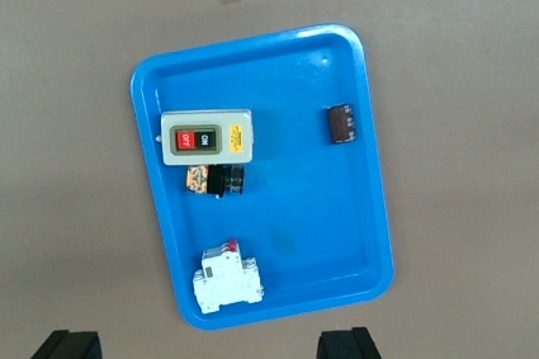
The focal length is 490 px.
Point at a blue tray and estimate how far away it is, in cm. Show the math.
Location: (308, 216)
Endpoints: (241, 39), (292, 313)
Size in pixels = √((292 − 241)² + (313 − 39)²) = 279 px
Real size ≈ 32.7 cm
Distance from the camera = focal length × real size / size in pixels = 490 × 32.7 / 279 = 57.4 cm
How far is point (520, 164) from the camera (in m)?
0.601
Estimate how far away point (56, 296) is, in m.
0.616
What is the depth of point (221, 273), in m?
0.575
